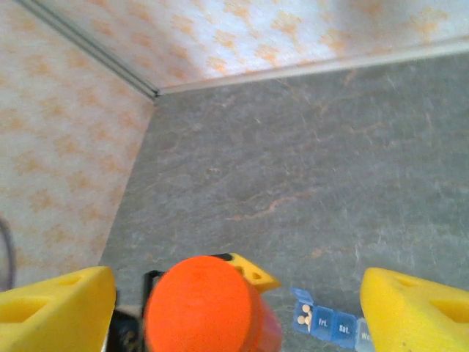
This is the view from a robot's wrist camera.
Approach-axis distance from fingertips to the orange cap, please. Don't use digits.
Eighteen millimetres.
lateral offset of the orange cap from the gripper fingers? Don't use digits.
Left sixteen millimetres.
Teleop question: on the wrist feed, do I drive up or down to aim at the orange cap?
Down.
